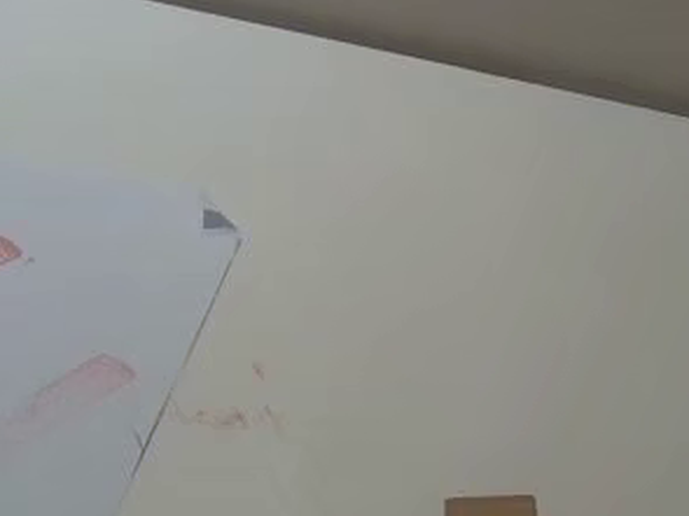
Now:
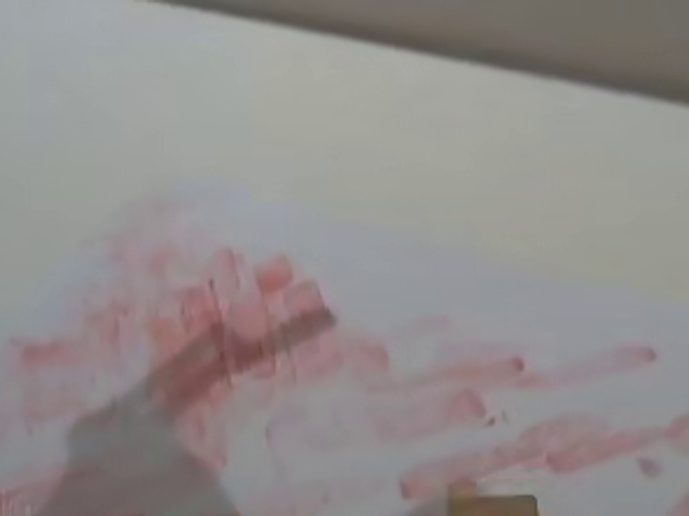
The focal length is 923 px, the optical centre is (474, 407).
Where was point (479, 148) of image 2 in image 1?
out of view
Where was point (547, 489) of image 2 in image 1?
out of view
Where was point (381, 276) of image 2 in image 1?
out of view
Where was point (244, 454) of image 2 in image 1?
out of view
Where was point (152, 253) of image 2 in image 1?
out of view
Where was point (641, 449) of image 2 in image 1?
out of view
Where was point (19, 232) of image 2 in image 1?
out of view
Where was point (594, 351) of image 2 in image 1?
out of view
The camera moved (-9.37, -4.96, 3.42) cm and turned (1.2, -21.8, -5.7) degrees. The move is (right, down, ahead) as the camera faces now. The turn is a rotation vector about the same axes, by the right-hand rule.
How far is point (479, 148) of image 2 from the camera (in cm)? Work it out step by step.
Match in image 1: out of view, so can't triangulate
Depth ≈ 33.3 cm
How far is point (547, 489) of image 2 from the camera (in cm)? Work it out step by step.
Match in image 1: out of view, so can't triangulate
Depth ≈ 24.6 cm
